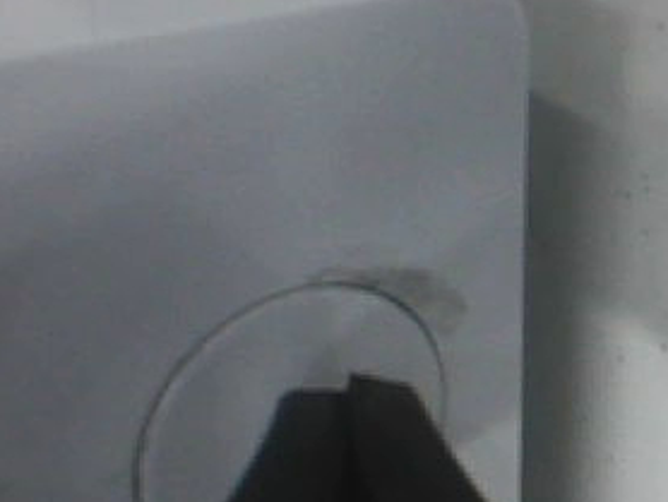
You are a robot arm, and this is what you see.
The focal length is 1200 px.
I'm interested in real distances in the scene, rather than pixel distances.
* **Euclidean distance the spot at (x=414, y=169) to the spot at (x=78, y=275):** 1.4 inches.
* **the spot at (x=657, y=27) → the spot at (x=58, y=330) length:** 2.9 inches.
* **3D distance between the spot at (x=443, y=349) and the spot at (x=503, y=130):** 1.0 inches.
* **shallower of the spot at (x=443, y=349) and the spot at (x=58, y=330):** The spot at (x=58, y=330).
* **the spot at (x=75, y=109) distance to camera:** 4.3 inches.
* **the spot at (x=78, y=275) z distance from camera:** 4.5 inches.
